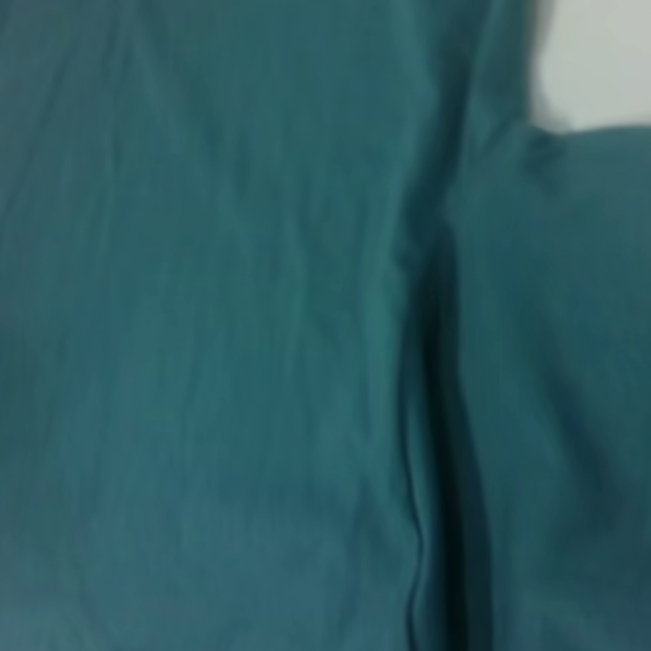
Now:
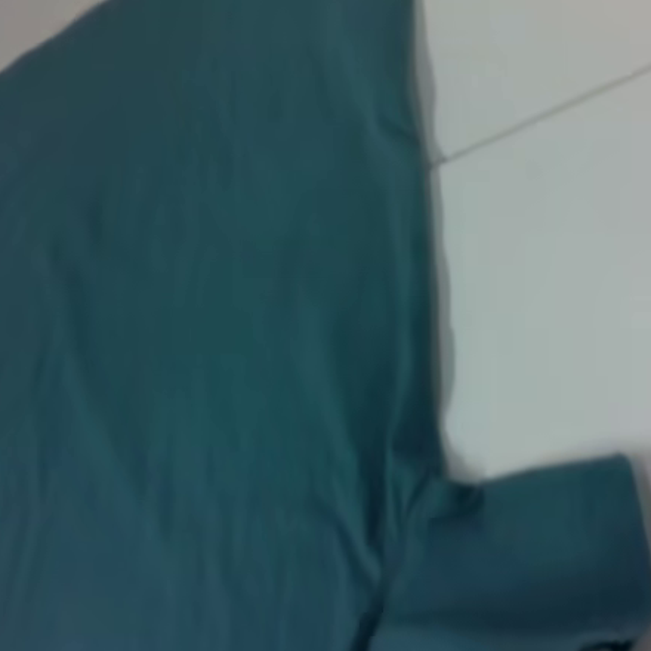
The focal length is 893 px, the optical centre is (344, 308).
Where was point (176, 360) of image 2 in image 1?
[250, 31]
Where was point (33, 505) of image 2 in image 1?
[110, 189]
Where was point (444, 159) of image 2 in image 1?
out of view
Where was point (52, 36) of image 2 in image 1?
out of view
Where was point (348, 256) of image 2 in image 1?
out of view
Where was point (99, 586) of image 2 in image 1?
[179, 257]
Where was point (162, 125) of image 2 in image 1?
out of view
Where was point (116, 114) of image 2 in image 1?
out of view
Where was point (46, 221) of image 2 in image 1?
out of view
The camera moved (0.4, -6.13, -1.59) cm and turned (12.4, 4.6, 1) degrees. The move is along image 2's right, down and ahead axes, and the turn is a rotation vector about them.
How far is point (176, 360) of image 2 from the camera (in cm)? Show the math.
In image 1: (250, 31)
Lens distortion: small
Without the rotation = (250, 31) rotated by (-12.4, -4.6, -1) degrees = (179, 233)
Shift in y = 233 - 360 = -127 px
Pixels from centre = 233 - 308 = -75 px
Depth = (focal length × move down - pixels from centre × move ahead) / shift = (893 × (-6.13) - (-75) × (-1.59)) / (-127) = (-5474.09 - 119.25) / (-127) = -5593.34 / (-127) = 44.0 cm
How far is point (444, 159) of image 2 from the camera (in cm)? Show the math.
In image 1: out of view, so can't triangulate
Depth ≈ 39.9 cm
